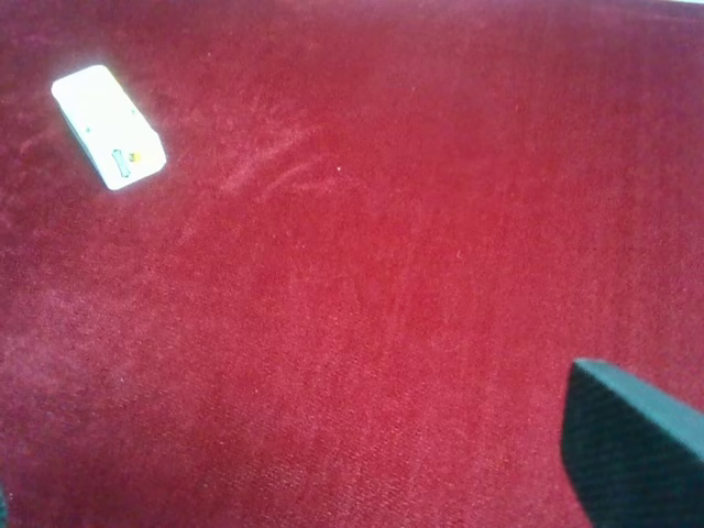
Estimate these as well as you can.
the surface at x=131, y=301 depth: 38.4 cm
